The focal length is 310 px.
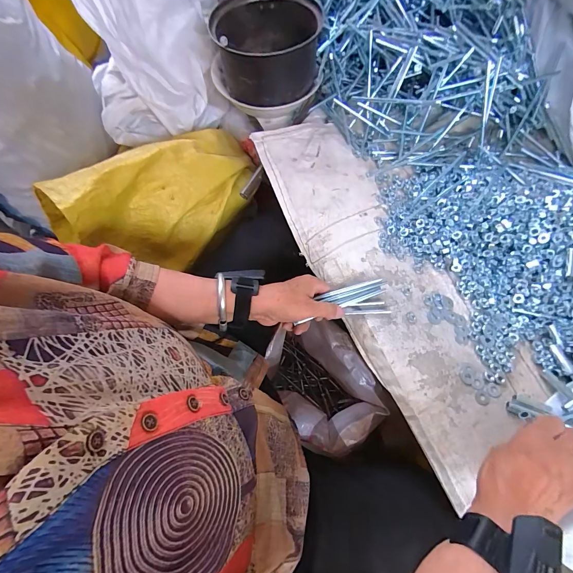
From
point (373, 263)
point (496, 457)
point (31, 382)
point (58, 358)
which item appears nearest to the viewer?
point (31, 382)

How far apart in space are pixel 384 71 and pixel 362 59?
0.150ft

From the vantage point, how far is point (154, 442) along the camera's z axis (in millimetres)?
221

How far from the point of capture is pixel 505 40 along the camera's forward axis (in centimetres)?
49.2

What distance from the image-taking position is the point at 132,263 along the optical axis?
36.5cm

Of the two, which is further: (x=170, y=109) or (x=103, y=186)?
(x=170, y=109)

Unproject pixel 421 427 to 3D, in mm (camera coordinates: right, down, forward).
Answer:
(176, 185, 389)

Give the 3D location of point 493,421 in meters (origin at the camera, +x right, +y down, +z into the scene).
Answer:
(0.268, 0.176, 0.388)

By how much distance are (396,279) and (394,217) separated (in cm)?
10.5

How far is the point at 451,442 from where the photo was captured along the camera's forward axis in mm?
376

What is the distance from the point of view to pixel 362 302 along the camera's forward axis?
1.478ft

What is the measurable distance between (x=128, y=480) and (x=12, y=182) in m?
0.512

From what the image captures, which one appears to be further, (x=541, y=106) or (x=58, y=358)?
(x=541, y=106)

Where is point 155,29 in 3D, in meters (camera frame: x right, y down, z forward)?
(-0.210, -0.411, 0.519)

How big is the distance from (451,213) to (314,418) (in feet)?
1.403

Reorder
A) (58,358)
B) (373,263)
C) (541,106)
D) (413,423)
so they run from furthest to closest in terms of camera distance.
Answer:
1. (541,106)
2. (373,263)
3. (413,423)
4. (58,358)

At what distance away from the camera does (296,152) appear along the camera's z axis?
0.527 m

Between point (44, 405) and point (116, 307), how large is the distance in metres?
0.127

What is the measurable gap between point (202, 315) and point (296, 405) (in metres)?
0.325

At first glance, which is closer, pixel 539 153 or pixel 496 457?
pixel 496 457

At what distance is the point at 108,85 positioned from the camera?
1.744 ft

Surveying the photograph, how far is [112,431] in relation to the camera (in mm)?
204

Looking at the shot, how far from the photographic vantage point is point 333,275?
47.5cm
